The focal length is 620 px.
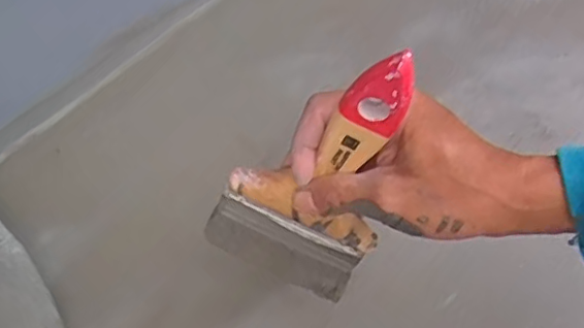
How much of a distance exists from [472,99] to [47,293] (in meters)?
0.445

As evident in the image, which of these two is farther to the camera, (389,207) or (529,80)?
(529,80)

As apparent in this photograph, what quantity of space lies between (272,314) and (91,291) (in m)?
0.149

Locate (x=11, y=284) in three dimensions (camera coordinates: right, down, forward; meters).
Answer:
(-0.213, 0.091, 0.469)

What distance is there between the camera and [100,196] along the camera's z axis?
0.551m

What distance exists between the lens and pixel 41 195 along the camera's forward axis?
1.829 feet

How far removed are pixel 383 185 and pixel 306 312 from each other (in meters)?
0.224

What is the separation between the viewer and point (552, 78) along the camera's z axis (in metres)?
0.669

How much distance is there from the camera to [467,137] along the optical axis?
310mm

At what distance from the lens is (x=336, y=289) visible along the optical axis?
432 mm

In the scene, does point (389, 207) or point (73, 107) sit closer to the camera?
point (389, 207)

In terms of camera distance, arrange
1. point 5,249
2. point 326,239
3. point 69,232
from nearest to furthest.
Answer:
point 326,239 < point 5,249 < point 69,232

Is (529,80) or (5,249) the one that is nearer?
(5,249)

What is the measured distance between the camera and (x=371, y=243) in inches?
15.30

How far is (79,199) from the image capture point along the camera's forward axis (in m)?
0.551

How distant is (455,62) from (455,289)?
25.8 centimetres

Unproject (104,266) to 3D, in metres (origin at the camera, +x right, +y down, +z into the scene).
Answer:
(-0.156, 0.086, 0.514)

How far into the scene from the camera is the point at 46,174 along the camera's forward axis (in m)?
0.577

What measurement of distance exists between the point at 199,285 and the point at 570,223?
0.991ft

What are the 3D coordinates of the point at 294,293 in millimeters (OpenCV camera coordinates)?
(2, 107, 507)

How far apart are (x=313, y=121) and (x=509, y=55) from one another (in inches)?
16.97

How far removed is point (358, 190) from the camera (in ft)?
1.054

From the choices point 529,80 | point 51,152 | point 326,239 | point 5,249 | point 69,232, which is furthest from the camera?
point 529,80
